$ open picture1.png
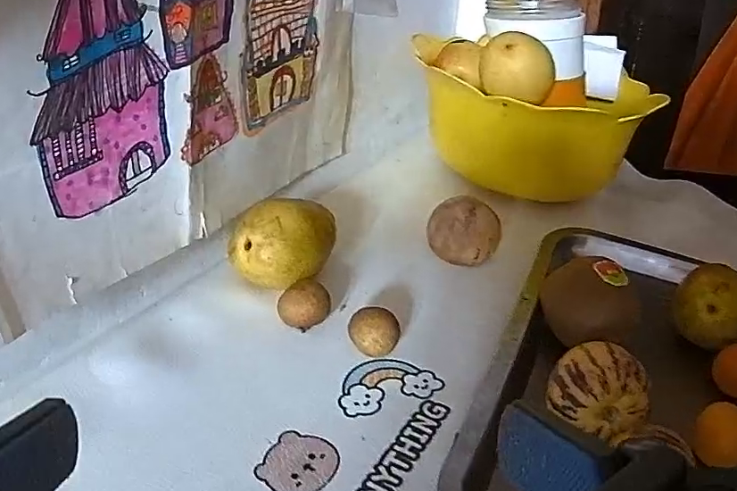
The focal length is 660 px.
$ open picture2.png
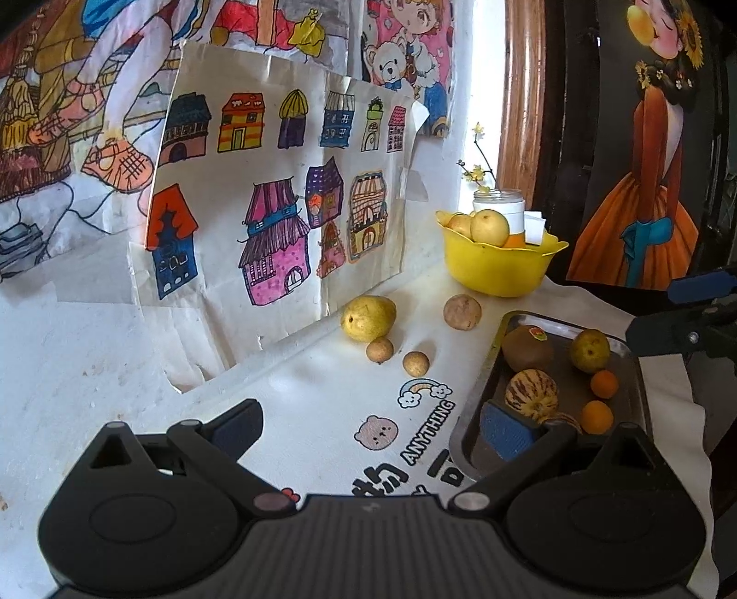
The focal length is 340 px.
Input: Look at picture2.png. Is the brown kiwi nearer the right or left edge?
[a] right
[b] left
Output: [a] right
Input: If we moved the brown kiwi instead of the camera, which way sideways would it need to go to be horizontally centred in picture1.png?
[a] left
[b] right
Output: [a] left
